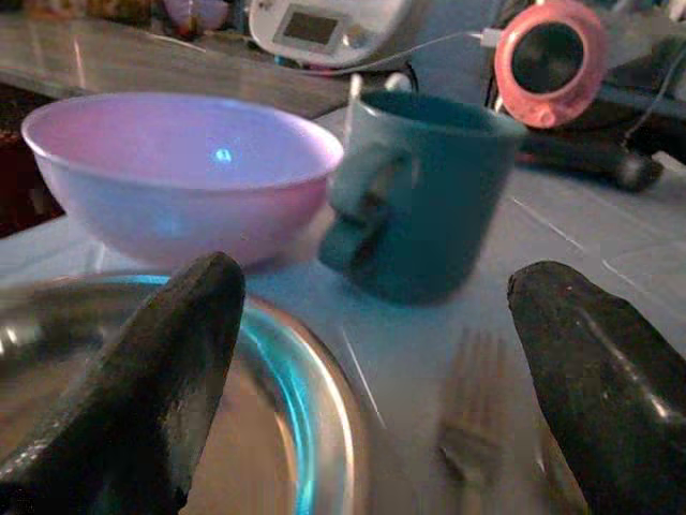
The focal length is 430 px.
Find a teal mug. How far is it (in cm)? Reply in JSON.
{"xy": [423, 188], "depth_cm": 17.4}
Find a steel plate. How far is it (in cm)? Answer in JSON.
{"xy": [252, 429], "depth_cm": 13.9}
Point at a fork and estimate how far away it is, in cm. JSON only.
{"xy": [472, 413], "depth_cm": 16.2}
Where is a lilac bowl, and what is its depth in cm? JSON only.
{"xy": [177, 173], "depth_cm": 24.1}
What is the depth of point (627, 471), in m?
0.063
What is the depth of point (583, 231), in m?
0.337
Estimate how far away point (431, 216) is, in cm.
18.0
